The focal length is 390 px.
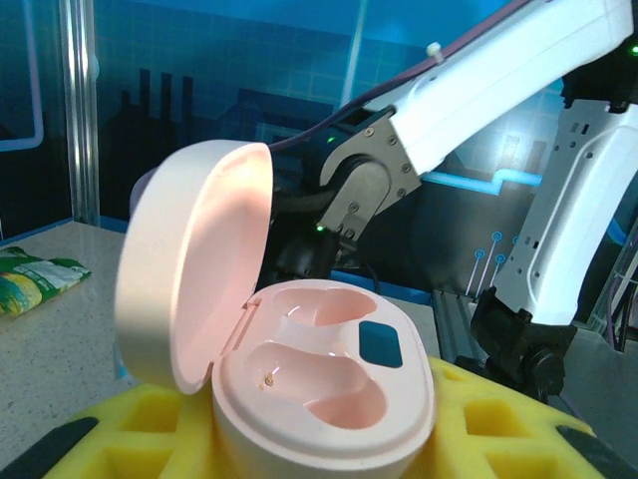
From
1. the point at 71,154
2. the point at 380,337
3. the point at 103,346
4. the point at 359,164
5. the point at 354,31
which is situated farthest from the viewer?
the point at 71,154

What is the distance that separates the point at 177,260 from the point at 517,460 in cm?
5.4

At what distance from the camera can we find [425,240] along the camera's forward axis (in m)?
0.707

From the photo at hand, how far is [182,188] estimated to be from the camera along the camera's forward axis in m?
0.051

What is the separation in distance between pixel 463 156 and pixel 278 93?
334mm

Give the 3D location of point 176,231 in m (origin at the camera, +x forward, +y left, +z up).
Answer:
(0.047, 0.017, 0.001)

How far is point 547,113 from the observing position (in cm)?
60.7

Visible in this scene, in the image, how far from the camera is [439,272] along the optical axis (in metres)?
0.721

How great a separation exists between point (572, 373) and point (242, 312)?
0.628 m

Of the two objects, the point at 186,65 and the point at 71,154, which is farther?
the point at 71,154

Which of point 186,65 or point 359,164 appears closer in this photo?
point 359,164

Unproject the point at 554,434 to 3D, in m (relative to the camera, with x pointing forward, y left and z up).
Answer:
(0.059, -0.036, -0.030)

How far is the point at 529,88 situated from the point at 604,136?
9.1cm

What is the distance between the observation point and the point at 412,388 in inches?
2.54

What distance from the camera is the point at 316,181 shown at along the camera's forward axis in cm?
26.2

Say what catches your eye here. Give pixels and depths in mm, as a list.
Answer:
- case (324, 385): 69 mm

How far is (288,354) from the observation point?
0.071 m

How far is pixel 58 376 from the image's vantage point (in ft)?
1.288
